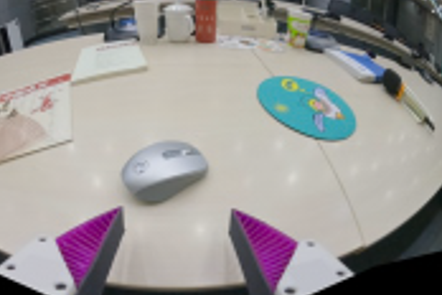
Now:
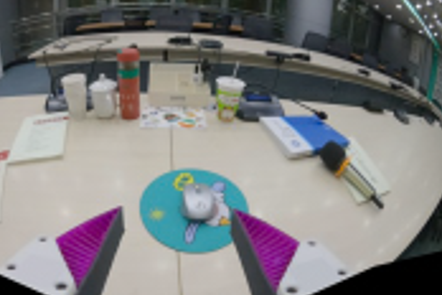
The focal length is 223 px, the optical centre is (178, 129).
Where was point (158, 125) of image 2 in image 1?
[238, 47]
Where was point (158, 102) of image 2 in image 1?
[230, 31]
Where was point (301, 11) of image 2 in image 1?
out of view
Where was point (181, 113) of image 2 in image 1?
[254, 40]
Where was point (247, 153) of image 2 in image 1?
[328, 72]
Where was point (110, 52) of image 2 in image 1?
hidden
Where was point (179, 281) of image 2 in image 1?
[330, 167]
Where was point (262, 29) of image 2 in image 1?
out of view
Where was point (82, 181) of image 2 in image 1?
[182, 86]
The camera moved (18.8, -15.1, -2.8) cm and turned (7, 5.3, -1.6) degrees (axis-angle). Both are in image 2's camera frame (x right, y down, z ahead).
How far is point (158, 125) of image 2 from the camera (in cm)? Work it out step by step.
Match in image 1: (238, 47)
Lens distortion: too large to triangulate
Estimated depth: about 68.6 cm
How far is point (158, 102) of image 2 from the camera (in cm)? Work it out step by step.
Match in image 1: (230, 31)
Lens distortion: too large to triangulate
Estimated depth: about 79.1 cm
